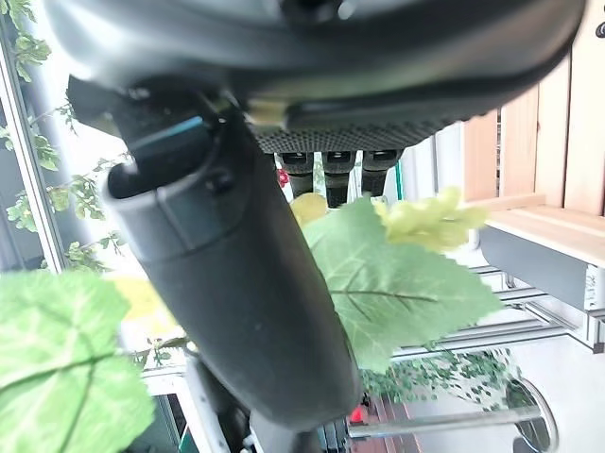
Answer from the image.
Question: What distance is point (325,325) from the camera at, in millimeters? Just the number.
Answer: 86

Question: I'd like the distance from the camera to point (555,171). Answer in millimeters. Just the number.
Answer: 469

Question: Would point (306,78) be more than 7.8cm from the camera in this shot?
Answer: no

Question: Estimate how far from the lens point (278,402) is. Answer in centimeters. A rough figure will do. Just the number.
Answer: 9

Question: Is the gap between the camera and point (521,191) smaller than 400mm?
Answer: no

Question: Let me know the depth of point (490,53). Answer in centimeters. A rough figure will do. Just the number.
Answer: 5

